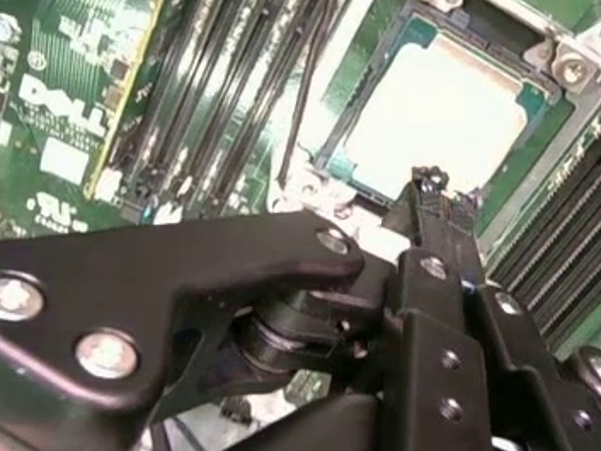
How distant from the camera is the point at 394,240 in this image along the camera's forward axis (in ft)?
0.491

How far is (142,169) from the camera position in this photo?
0.689 feet

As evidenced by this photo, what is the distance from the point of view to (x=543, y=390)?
9.7 centimetres

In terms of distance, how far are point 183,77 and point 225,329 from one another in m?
0.111

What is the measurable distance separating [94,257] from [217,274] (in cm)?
1.7

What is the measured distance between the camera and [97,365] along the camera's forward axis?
2.81 inches

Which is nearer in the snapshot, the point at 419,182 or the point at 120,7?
the point at 419,182

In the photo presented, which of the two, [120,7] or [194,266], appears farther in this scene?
[120,7]

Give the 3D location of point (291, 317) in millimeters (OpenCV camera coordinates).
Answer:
(-1, 15, 112)

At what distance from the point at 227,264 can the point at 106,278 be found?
0.019 m

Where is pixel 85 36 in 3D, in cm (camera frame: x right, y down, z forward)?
(-6.0, -5.4, 20.2)

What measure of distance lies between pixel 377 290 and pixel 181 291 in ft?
0.141

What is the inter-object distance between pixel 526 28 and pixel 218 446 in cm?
21.4

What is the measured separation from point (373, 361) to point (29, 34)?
152 millimetres

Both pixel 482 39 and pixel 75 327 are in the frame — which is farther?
pixel 482 39

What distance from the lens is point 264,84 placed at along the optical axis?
7.82 inches

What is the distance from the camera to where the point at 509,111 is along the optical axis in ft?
0.610

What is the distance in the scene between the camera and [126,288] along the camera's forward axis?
8.4cm

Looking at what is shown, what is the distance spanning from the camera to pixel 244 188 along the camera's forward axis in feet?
0.718

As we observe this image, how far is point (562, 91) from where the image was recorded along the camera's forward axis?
18.7 centimetres

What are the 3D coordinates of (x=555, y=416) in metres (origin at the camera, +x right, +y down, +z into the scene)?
(0.036, 0.027, 0.091)

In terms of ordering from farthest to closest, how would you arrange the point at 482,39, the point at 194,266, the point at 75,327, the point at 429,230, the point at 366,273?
the point at 482,39 > the point at 429,230 > the point at 366,273 > the point at 194,266 > the point at 75,327

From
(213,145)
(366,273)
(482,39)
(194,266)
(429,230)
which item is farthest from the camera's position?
(213,145)
